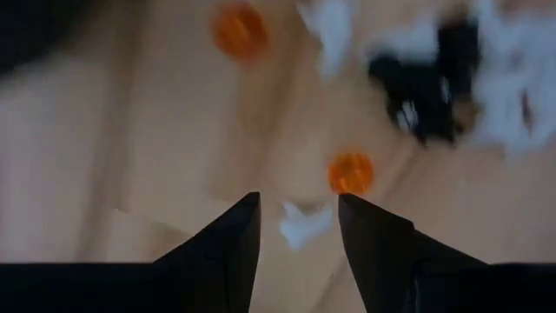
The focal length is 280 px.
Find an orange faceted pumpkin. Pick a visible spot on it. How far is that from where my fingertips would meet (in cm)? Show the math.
Where the fingertips would meet: at (306, 208), depth ≈ 11.0 cm
Orange faceted pumpkin: at (240, 33), depth ≈ 12.0 cm
Ahead = object depth - fingertip depth = 12.0 - 11.0 = 1.0 cm
Right of the fingertips ≈ -2.7 cm
Down from the fingertips ≈ -7.3 cm
Straight-line distance = √(ahead² + right² + down²) = √(1.0² + (-2.7)² + (-7.3)²) = 7.8 cm
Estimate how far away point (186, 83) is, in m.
0.13
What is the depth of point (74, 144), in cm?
14.8
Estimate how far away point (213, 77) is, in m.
0.13
